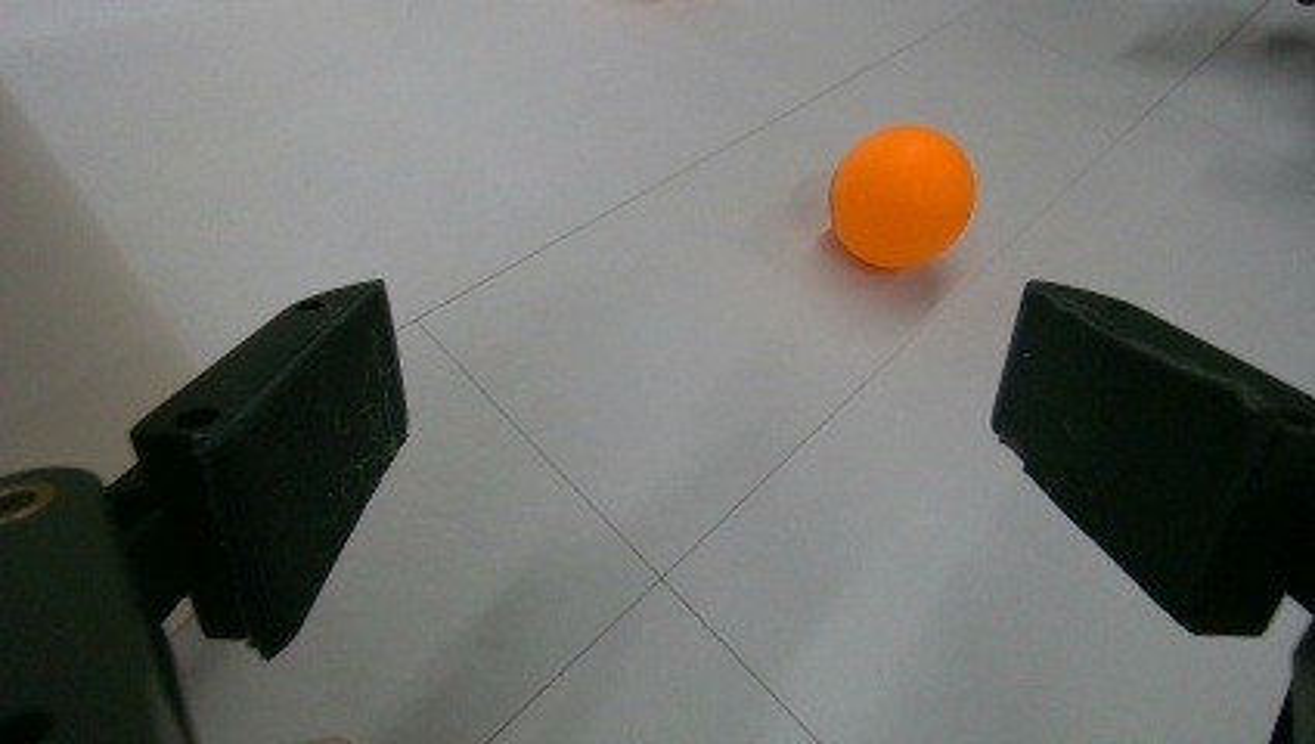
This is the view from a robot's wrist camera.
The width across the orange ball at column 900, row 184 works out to 3.7 centimeters.
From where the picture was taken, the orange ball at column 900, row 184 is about 17.9 centimeters away.
